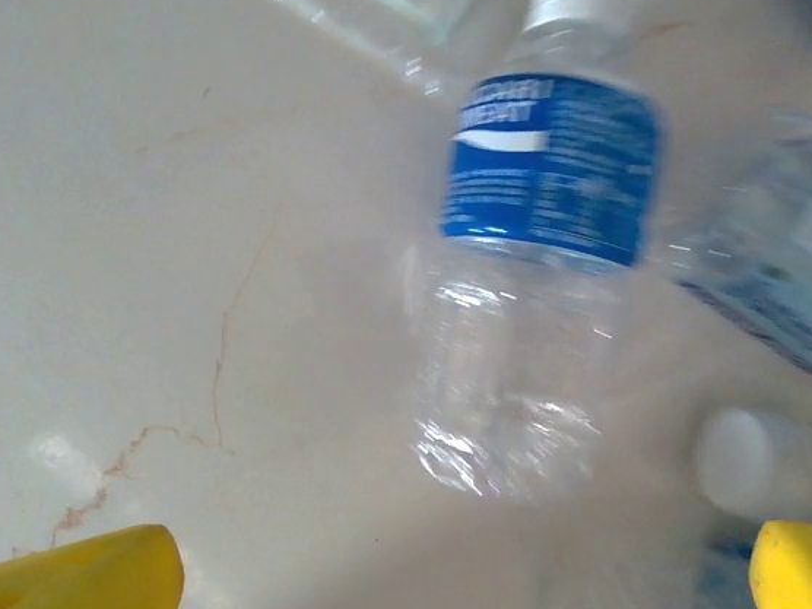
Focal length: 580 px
* **vertical aim offset for the bottle seen at (557, 139), gripper frame:** up: 2.1 inches
* **gripper advance to level with the bottle seen at (557, 139):** 3.6 inches
* **the bottle seen at (557, 139) lateral side:** right
